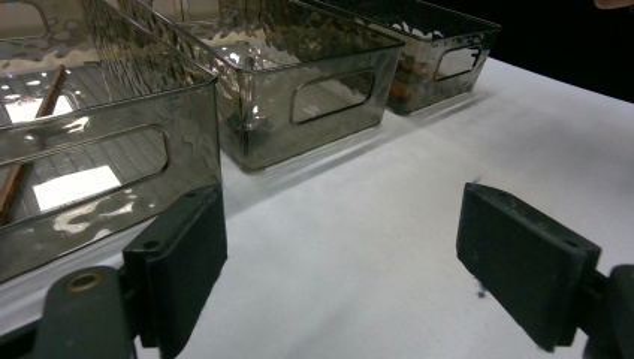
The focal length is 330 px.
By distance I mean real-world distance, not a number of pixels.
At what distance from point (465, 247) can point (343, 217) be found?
0.12 m

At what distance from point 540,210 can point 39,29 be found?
0.47 m

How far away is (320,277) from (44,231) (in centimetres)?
13.3

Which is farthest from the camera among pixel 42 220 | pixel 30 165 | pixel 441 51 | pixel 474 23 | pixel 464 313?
pixel 474 23

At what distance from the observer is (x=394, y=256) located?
7.53 inches

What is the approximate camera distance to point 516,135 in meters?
0.33

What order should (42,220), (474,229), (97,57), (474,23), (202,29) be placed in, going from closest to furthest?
(474,229), (42,220), (97,57), (474,23), (202,29)

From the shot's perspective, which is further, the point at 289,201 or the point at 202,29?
the point at 202,29

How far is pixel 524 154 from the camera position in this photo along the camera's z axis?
302 millimetres

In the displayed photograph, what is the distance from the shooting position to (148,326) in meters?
0.07

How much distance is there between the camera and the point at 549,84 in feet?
1.52

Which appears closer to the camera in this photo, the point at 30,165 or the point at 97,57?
the point at 30,165

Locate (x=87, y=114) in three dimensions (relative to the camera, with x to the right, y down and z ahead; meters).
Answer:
(-0.096, -0.027, 0.135)

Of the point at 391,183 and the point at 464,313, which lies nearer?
the point at 464,313

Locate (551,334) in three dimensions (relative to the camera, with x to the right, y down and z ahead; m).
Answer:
(0.052, 0.035, 0.072)

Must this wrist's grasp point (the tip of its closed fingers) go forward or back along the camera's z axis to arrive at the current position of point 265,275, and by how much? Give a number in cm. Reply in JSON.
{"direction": "forward", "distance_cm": 5.8}

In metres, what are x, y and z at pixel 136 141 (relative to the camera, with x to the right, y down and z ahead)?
(-0.136, -0.029, 0.245)

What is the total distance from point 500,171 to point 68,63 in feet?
1.42

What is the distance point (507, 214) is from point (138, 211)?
0.18 meters

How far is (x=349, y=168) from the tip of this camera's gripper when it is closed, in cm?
14.3

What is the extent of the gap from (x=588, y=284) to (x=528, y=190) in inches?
8.73

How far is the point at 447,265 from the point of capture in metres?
0.19

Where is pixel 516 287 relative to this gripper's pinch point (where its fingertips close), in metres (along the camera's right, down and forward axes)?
(0.040, 0.019, -0.033)

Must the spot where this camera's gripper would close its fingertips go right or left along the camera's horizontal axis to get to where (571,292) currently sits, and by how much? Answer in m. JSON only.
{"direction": "right", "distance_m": 0.044}

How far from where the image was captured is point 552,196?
256 mm

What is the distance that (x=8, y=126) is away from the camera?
11.9cm

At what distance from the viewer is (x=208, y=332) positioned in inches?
5.72
